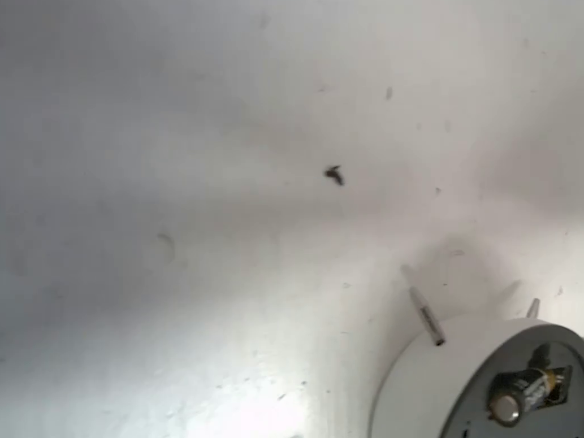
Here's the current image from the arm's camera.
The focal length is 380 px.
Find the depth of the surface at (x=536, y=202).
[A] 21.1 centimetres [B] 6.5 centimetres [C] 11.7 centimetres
A
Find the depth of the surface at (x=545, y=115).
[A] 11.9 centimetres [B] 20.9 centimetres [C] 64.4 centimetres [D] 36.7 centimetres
B
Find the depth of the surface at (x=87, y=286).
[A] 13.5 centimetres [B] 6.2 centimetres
A
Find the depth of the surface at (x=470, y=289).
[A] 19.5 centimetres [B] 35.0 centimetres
A
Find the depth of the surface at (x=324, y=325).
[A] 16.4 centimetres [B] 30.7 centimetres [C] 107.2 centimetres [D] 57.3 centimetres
A
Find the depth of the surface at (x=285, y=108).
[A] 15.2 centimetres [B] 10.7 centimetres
A
